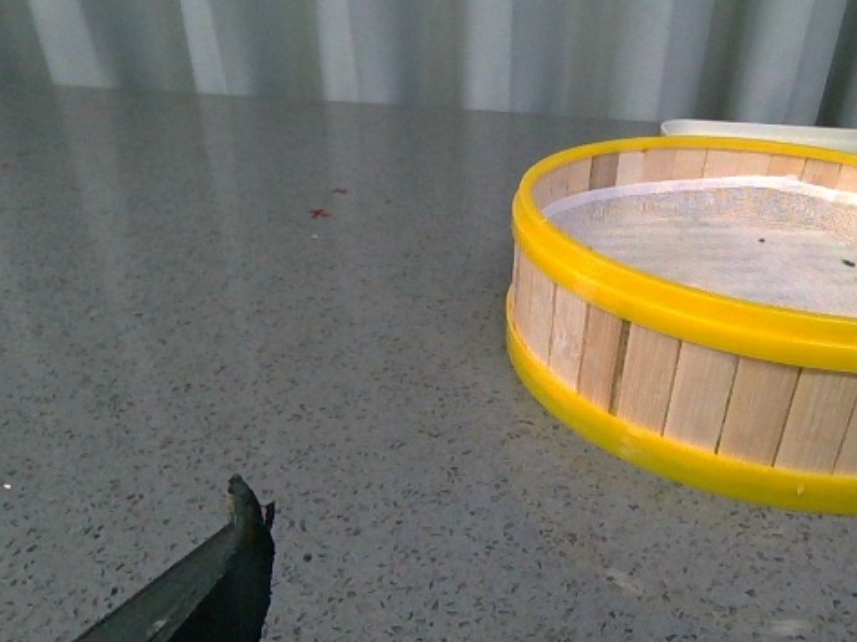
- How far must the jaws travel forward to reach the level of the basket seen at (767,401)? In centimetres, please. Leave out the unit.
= 10.3
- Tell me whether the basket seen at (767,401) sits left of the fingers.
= No.
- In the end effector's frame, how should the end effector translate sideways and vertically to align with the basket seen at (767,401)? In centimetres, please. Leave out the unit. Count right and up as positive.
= (6.9, -4.0)
